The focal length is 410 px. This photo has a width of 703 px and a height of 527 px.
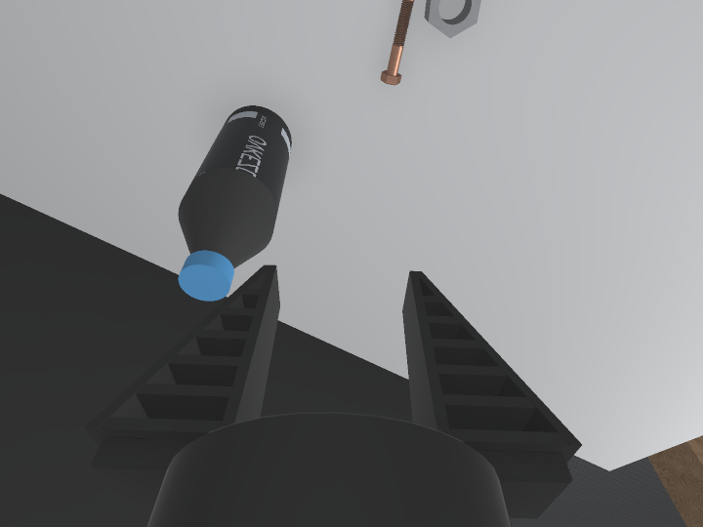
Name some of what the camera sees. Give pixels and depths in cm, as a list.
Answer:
- nut [455,22]: 32.5 cm
- bottle [233,200]: 26.7 cm
- bolt [397,45]: 33.7 cm

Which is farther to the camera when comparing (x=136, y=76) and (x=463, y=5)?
(x=136, y=76)

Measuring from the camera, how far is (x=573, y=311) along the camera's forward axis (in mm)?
572

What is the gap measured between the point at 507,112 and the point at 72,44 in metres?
0.387

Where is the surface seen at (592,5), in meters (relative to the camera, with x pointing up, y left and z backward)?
(0.210, -0.196, -0.332)

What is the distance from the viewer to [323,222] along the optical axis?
18.35 inches

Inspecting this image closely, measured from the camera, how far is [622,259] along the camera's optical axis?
510 millimetres

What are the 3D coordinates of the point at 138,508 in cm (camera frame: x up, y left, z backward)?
(-35.0, 30.4, -58.3)

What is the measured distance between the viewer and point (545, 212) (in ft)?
1.517

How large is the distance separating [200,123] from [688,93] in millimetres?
457

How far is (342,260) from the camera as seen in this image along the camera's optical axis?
502 millimetres

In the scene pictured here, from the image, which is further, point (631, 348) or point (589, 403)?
point (589, 403)

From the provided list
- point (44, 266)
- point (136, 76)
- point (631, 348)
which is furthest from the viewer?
point (44, 266)

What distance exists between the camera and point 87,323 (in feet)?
2.305

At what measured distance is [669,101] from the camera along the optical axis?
1.261ft

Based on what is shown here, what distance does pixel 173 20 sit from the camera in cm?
33.3

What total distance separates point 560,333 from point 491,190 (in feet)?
0.943

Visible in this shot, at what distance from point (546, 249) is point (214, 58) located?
0.416 meters
